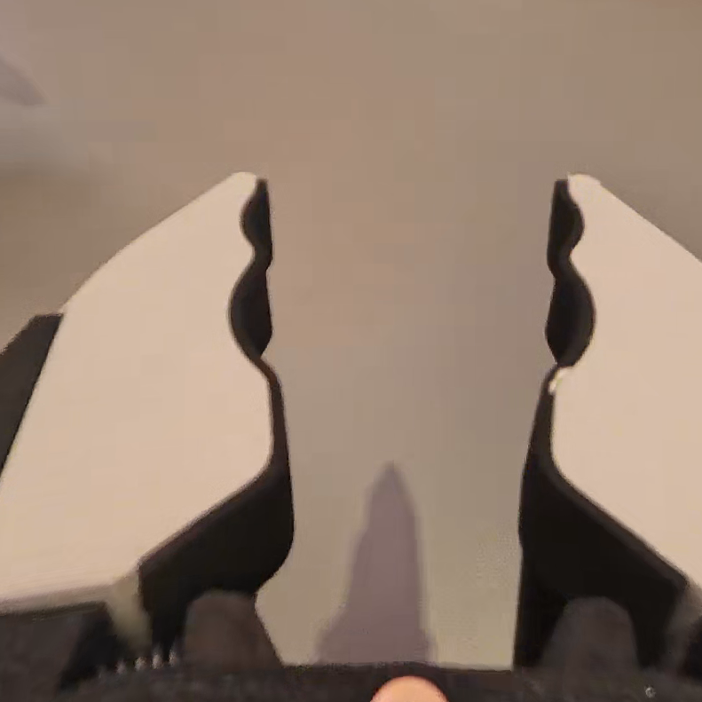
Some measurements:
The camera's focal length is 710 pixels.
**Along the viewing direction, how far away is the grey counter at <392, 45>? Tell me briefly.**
The z-distance from the camera to the grey counter at <392, 45> is 43 centimetres.

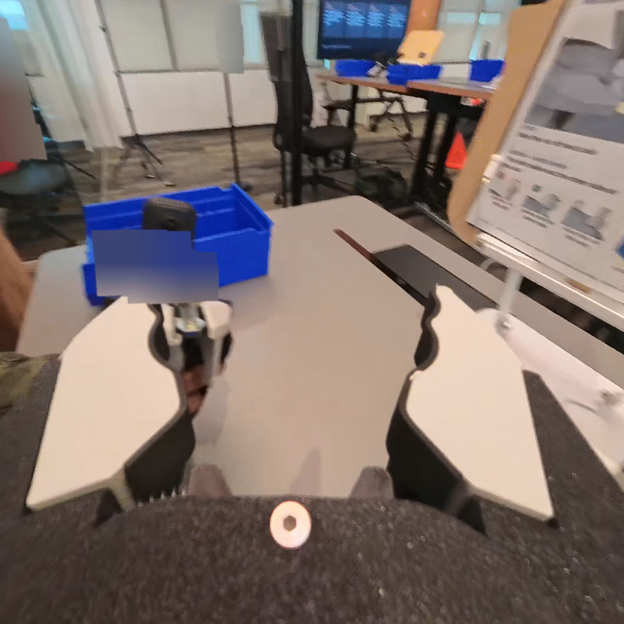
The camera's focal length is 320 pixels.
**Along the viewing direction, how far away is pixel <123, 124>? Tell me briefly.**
The z-distance from the camera to pixel <123, 124> is 406 centimetres.

